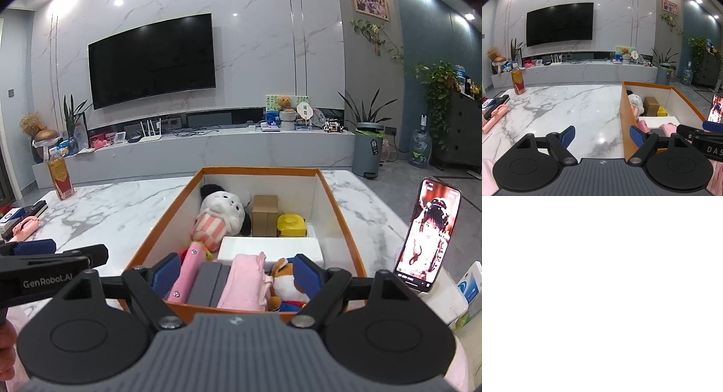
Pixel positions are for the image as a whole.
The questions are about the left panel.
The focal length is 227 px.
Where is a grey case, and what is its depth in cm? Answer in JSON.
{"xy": [208, 284], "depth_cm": 22.4}
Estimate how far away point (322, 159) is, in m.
1.830
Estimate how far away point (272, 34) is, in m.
1.551
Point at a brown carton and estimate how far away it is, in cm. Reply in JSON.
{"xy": [264, 216], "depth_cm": 37.6}
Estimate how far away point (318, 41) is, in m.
1.553
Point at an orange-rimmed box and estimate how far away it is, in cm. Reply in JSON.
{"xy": [259, 170], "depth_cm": 40.1}
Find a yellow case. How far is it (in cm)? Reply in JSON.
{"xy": [290, 226], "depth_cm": 39.5}
